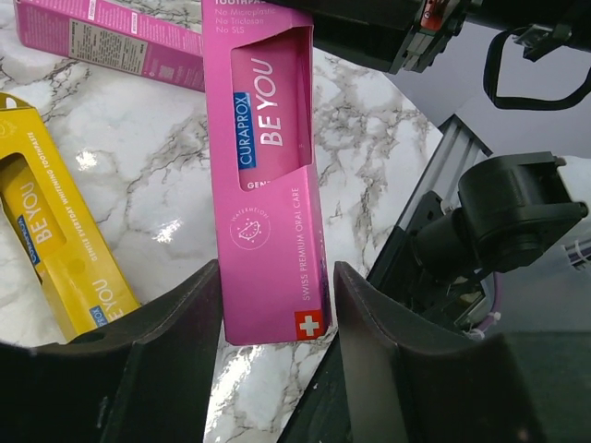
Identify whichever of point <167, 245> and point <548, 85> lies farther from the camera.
Point <548, 85>.
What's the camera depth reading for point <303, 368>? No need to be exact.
27 centimetres.
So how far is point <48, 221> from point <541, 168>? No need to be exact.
35 centimetres.
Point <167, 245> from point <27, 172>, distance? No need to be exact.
9 centimetres.
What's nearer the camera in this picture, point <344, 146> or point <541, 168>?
Point <541, 168>.
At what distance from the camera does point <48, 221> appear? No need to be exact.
20 centimetres.
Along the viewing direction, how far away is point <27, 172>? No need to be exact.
21 centimetres.
